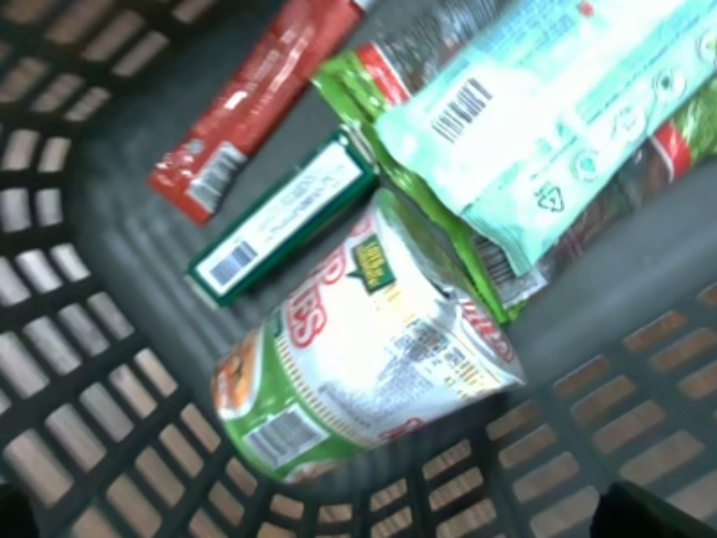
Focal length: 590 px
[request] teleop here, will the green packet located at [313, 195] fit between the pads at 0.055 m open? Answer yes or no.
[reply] Yes
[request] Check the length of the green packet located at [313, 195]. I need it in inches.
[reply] About 3.8 in
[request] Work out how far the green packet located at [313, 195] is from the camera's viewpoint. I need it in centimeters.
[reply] About 24.8 cm
